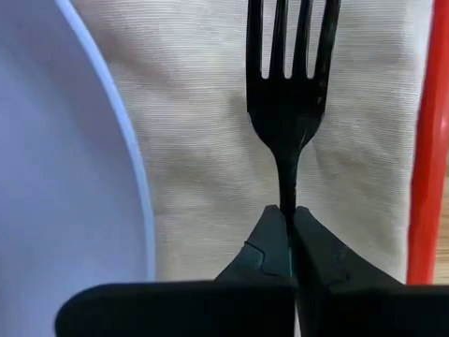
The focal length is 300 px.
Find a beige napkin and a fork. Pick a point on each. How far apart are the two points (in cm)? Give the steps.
Beige napkin: at (171, 41), depth ≈ 10.7 cm
Fork: at (285, 99), depth ≈ 10.1 cm
Offset in the image plane ≈ 4.6 cm
Depth offset = 10.7 - 10.1 = 0.6 cm
Distance = √(offset in the image plane² + depth offset²) = √(4.6² + 0.6²) = 4.6 cm
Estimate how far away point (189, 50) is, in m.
0.11
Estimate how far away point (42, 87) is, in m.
0.11
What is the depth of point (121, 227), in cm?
11.8
